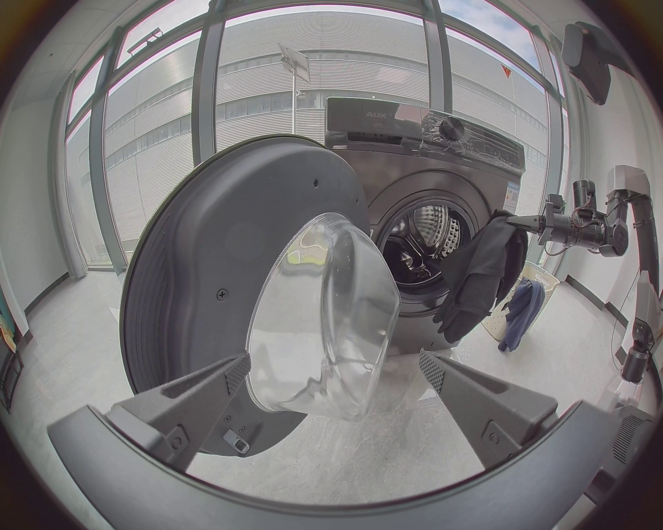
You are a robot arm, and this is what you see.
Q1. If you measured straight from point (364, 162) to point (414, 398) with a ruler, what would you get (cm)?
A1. 75.9 centimetres

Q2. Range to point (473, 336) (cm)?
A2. 73.8 centimetres

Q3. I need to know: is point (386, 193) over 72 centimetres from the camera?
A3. No

